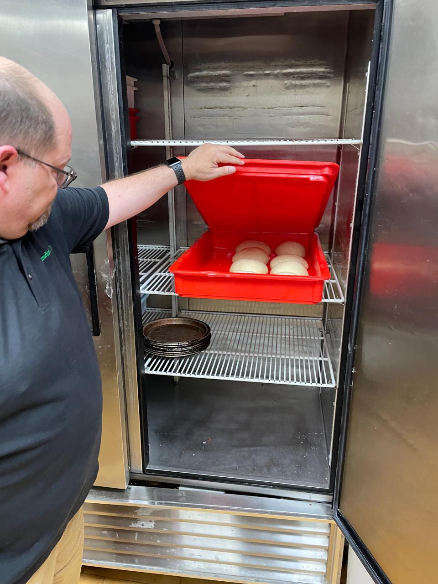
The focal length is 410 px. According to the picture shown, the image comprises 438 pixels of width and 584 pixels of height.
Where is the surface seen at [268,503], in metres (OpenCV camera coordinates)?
(0.17, 0.71, 1.37)

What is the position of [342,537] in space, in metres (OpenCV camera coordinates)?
(0.39, 0.78, 1.30)

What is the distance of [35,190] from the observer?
31.9 inches

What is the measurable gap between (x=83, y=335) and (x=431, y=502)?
2.88 feet

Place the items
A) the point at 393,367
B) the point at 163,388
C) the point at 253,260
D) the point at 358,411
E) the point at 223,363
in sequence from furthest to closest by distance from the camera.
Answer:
the point at 163,388
the point at 223,363
the point at 253,260
the point at 358,411
the point at 393,367

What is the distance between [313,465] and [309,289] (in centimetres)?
73

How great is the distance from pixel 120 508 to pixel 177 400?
1.84 ft

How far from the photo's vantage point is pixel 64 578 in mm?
1180

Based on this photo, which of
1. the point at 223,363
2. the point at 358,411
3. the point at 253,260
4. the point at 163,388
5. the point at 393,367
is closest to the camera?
the point at 393,367

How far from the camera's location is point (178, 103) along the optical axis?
1754 mm

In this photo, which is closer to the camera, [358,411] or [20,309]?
[20,309]

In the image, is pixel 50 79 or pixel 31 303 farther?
pixel 50 79

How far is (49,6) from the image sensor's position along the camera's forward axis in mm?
1032

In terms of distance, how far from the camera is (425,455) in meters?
0.92

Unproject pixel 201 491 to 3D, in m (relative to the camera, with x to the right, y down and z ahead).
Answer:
(-0.06, 0.70, 1.43)

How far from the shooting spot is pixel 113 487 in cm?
144

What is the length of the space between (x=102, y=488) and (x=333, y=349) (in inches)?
38.8

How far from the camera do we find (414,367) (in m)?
0.93

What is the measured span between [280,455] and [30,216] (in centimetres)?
125

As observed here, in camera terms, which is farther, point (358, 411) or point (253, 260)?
point (253, 260)

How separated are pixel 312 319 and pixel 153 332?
756 millimetres

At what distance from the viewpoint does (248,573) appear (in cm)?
139

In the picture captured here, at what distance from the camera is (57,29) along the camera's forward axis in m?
1.05
